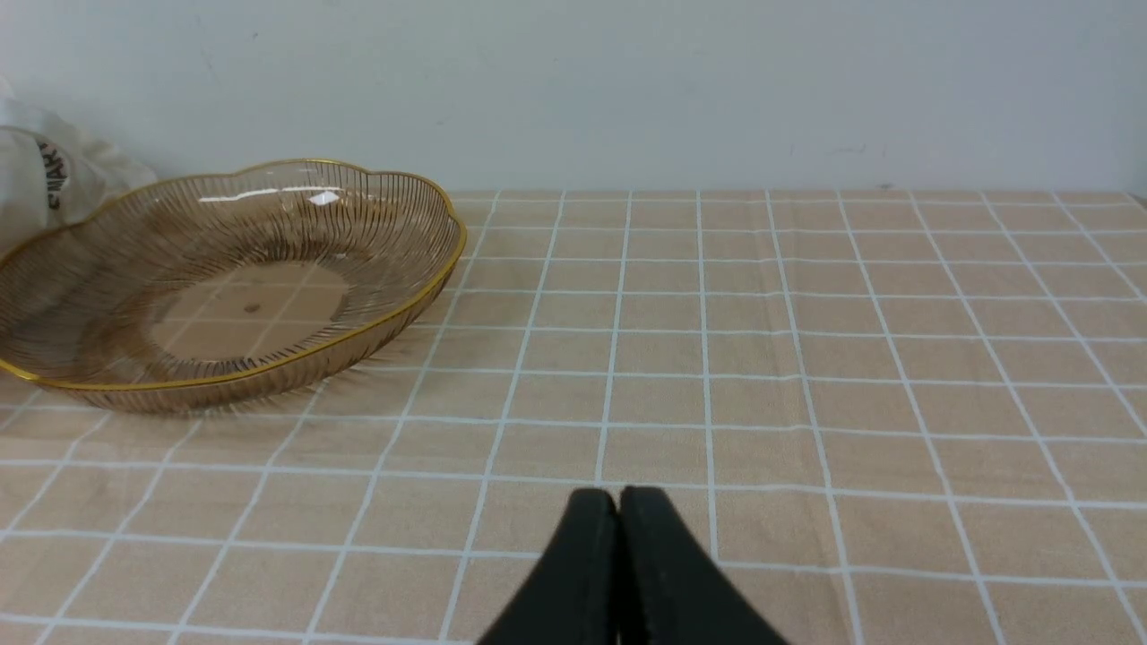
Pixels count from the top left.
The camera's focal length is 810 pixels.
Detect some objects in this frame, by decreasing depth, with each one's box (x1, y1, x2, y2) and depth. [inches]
white plastic bag: [0, 78, 156, 256], 19.6 in
brown glass bowl: [0, 160, 466, 413], 18.8 in

